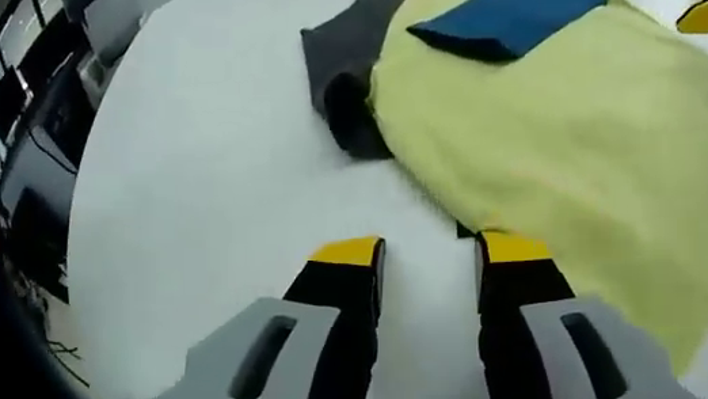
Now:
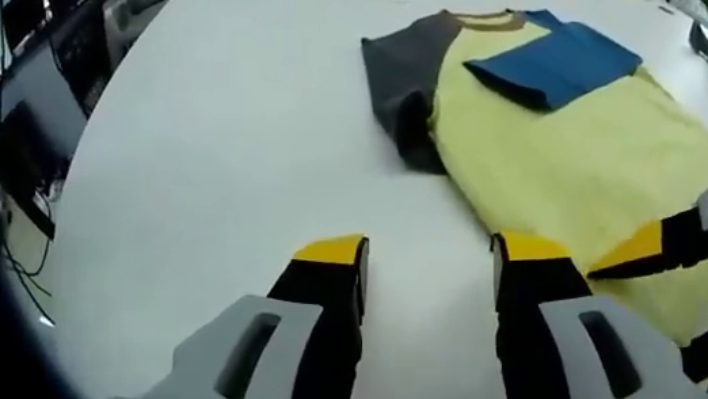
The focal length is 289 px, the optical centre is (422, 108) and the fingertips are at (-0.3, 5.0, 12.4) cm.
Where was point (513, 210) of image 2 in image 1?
[477, 179]
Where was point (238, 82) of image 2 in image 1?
[194, 105]
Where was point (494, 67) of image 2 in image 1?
[442, 26]
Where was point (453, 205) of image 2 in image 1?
[405, 189]
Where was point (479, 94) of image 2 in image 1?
[427, 58]
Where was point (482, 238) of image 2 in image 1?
[442, 221]
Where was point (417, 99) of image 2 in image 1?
[345, 80]
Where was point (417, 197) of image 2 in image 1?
[366, 188]
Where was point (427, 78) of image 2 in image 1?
[370, 54]
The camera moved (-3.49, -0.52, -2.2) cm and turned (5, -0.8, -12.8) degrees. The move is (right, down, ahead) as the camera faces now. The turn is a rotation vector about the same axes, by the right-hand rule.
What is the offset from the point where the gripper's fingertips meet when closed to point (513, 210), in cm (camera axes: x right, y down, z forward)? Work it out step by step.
Same point in image 1: (477, 179)
Lens distortion: too large to triangulate
Estimated depth: about 15.8 cm
Right of the camera: about 5.4 cm
Down from the camera: about 6.0 cm
Offset = (right, down, depth) - fingertips = (5.4, 6.0, 15.8) - (-0.3, 5.0, 12.4) = (5.7, 1.0, 3.4) cm
Between the fingers? no
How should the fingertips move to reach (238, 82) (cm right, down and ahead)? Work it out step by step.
Same point in image 1: (194, 105)
Lens distortion: too large to triangulate
Estimated depth: about 23.3 cm
Right of the camera: about -17.6 cm
Down from the camera: about -2.5 cm
Offset = (right, down, depth) - fingertips = (-17.6, -2.5, 23.3) - (-0.3, 5.0, 12.4) = (-17.3, -7.5, 10.9) cm
Between the fingers? no
